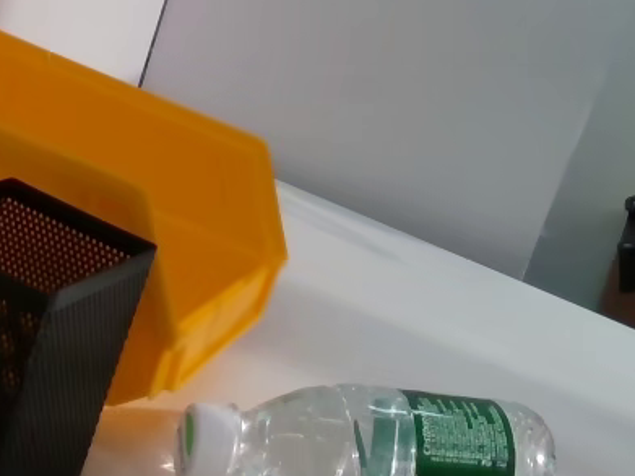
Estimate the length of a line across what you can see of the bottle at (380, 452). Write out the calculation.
Physical span ~ 17.8 cm
Edge pixels: (176, 452), (552, 452)
Apparent span = 552 - 176 = 376 px
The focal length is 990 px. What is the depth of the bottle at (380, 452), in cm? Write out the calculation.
Depth = focal length * physical span / apparent span = 990 * 17.8 / 376 = 46.9 cm
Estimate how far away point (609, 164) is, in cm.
290.8
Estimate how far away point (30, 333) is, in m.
0.332
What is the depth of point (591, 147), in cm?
290.6
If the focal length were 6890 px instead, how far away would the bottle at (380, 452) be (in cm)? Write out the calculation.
Depth = focal length * physical span / apparent span = 6890 * 17.8 / 376 = 326.2 cm
